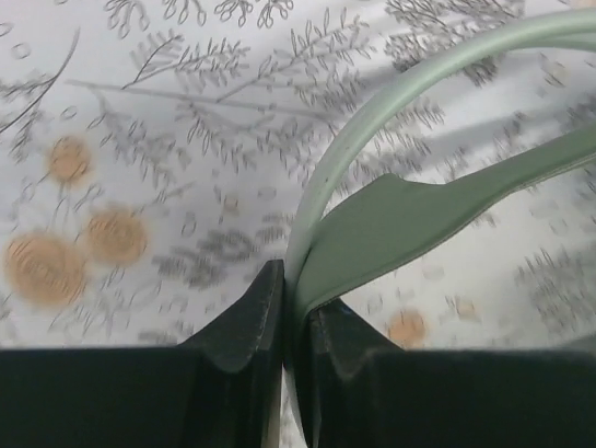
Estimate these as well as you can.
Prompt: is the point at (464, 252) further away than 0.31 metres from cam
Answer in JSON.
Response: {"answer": false}

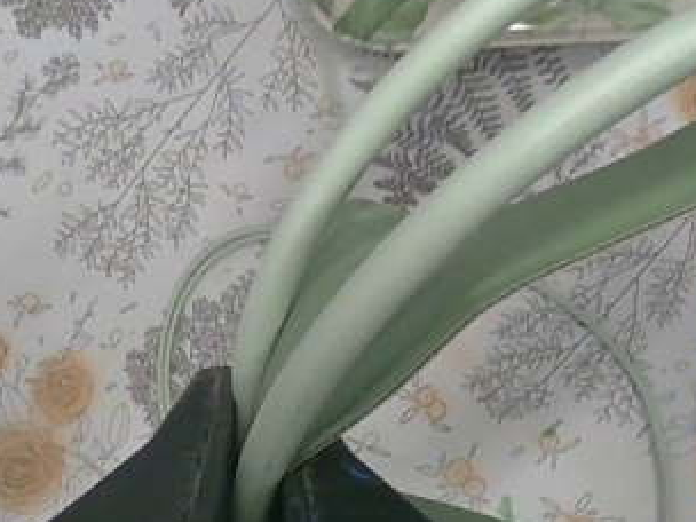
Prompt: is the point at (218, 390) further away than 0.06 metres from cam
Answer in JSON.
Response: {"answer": true}

